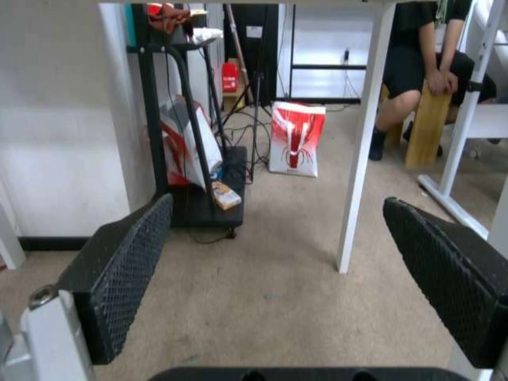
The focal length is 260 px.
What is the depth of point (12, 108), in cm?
82.8
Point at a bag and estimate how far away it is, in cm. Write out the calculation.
Position in the image: (297, 123)
Edges: (271, 136), (319, 141)
Size in pixels = √((319 − 271)² + (141 − 136)²) = 48 px
Physical size ≈ 26.7 cm
Distance from the camera = focal length × physical size ÷ size in pixels = 260 × 26.7 ÷ 48 = 144.6 cm
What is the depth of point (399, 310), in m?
0.801
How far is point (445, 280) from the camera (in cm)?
8.4
